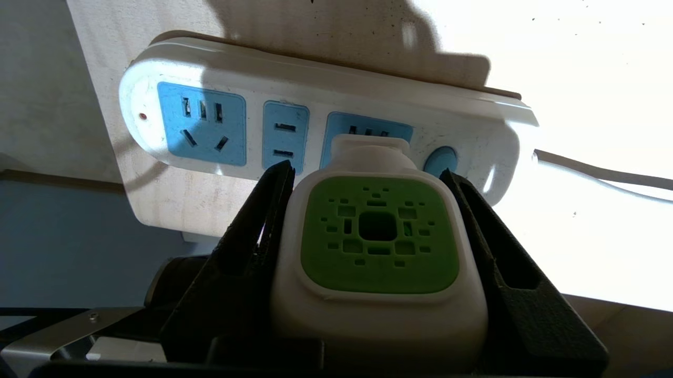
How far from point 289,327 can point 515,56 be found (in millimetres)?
145

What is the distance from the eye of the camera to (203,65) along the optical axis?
147 mm

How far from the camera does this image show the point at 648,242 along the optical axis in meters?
0.206

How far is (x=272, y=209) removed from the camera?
0.335 feet

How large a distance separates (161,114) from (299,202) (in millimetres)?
106

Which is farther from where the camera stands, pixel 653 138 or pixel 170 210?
pixel 170 210

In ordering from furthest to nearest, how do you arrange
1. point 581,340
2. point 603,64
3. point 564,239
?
1. point 564,239
2. point 603,64
3. point 581,340

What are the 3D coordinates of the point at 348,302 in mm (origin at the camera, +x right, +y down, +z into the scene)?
(2, 25, 74)

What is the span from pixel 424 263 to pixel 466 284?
11 millimetres

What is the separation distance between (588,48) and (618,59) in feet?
0.050

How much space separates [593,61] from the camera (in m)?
0.146

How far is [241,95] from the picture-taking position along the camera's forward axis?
5.94 inches

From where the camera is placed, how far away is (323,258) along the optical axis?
0.081 m

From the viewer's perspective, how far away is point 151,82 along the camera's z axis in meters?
0.151

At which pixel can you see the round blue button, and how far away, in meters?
(441, 159), 0.159 meters

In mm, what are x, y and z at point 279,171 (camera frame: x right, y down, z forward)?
(-20, -6, 118)

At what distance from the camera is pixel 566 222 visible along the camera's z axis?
0.664 ft

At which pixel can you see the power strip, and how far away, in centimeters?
(315, 126), 15.7 centimeters

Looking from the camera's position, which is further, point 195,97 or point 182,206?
point 182,206
